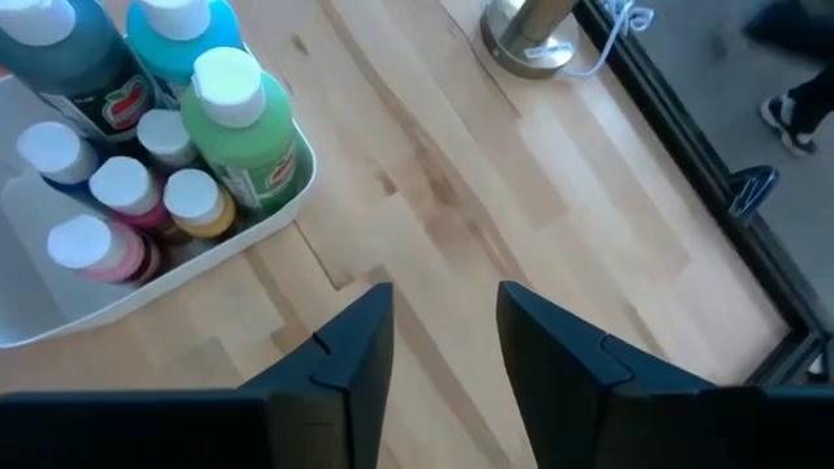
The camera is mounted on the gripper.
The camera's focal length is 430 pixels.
Q1. Compared with the jaws, is the white cap near column 227, row 80 on the left or the right? Tell me briefly.
A1. Going by the photo, left.

Q2. What's the offset between my fingertips and the blue bottle near column 65, row 51, per axis of my own frame? Answer in a sentence.
A2. The blue bottle near column 65, row 51 is 0.164 meters left, 0.064 meters up and 0.104 meters forward.

Q3. How far to go forward till I'm level with the white tray near column 56, row 304? Tell me briefly.
A3. About 0.148 meters.

Q4. In tool terms, how much left/right and up/down until the tool tip points at the white tray near column 56, row 304? Answer in a sentence.
A4. 0.249 meters left and 0.088 meters down should do it.

Q5. How far should I advance the hand so its fingertips are level with the white cap near column 227, row 80? Tell me briefly.
A5. The white cap near column 227, row 80: 0.088 meters.

